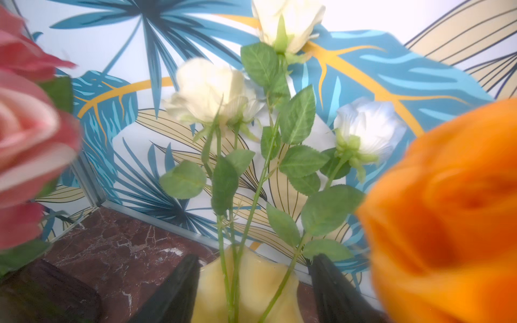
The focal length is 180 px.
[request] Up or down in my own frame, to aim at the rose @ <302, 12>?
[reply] That's a move up.
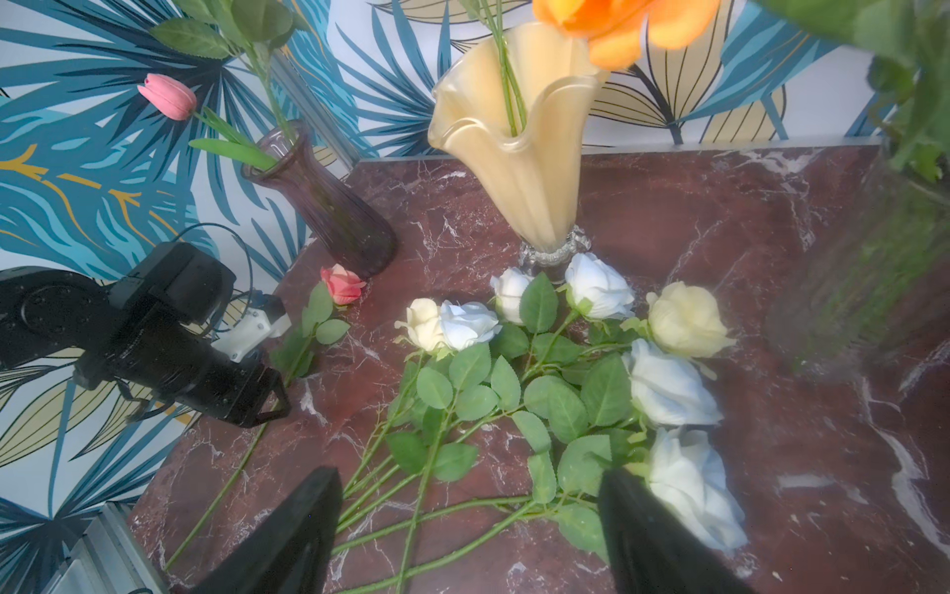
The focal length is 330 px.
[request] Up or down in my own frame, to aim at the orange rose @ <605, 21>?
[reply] That's a move up.
